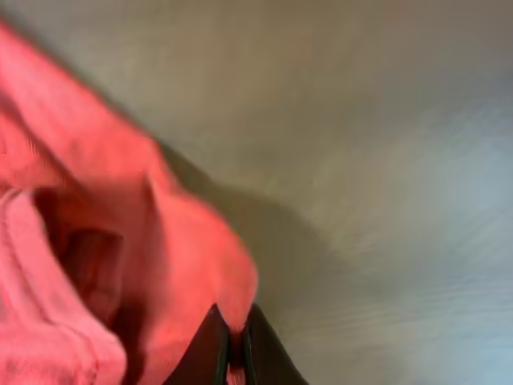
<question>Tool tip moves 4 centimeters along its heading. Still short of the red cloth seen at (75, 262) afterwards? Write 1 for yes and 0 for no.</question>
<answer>0</answer>
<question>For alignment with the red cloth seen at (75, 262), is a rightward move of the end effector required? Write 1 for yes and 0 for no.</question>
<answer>0</answer>
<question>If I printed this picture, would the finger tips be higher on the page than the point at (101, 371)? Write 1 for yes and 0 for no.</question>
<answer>1</answer>
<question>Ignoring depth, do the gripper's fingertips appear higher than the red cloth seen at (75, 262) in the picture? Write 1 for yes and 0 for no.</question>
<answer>0</answer>
